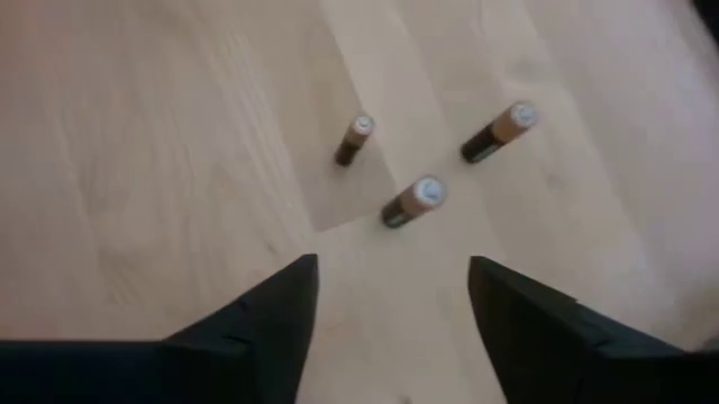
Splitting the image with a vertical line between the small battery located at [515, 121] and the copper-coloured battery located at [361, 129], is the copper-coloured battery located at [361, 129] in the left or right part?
left

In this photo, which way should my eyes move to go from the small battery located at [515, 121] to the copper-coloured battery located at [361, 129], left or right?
left

